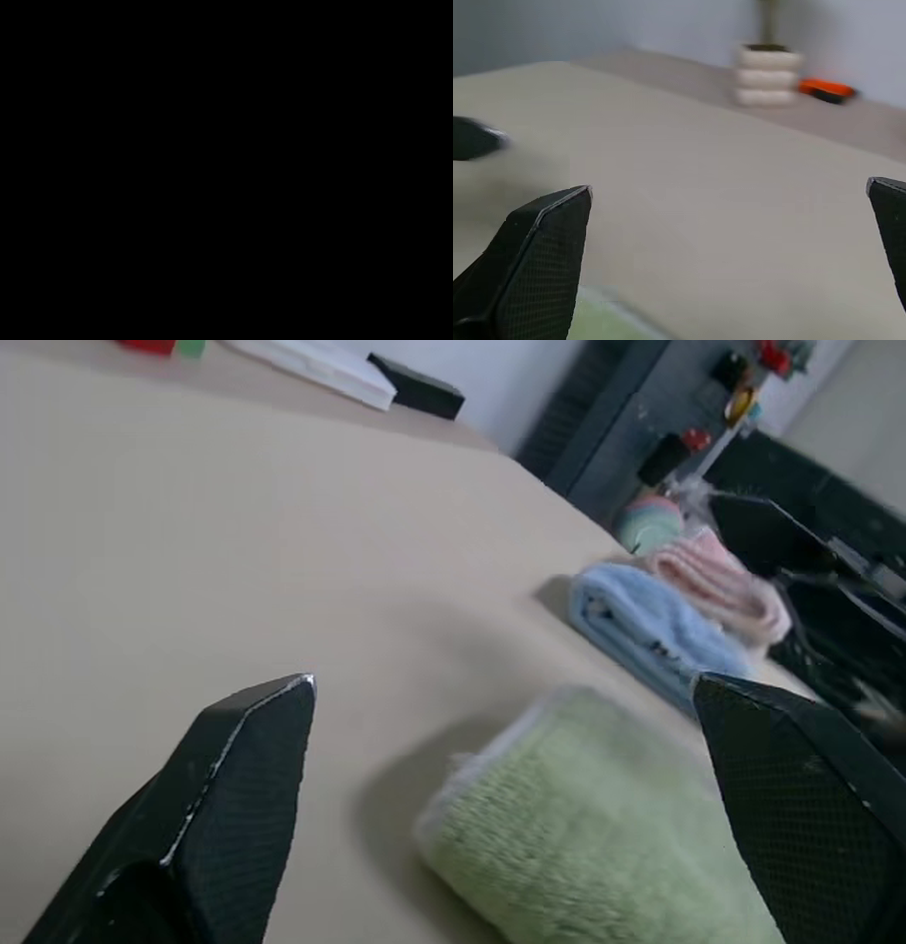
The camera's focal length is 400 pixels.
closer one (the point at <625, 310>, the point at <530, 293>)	the point at <530, 293>
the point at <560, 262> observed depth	8.1 centimeters
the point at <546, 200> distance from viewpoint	8.3 centimeters
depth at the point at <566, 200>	8.7 centimeters
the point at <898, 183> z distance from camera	9.2 centimeters
